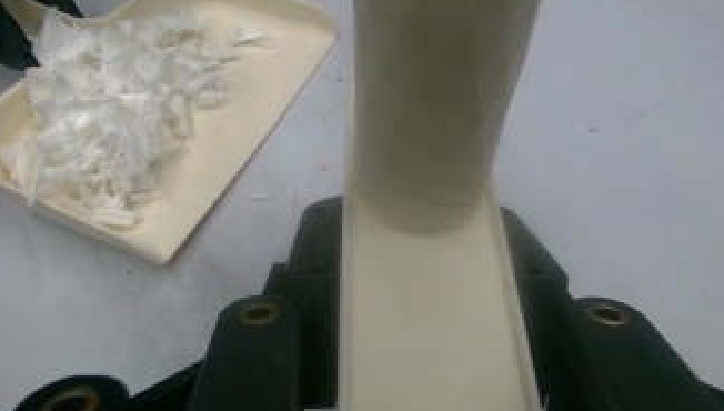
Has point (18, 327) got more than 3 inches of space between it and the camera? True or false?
True
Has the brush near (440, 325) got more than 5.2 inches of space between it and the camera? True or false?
False
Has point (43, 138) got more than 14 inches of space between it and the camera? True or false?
False
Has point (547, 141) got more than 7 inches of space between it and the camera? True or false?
True
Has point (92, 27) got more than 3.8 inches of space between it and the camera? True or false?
True
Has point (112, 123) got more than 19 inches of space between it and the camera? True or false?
False
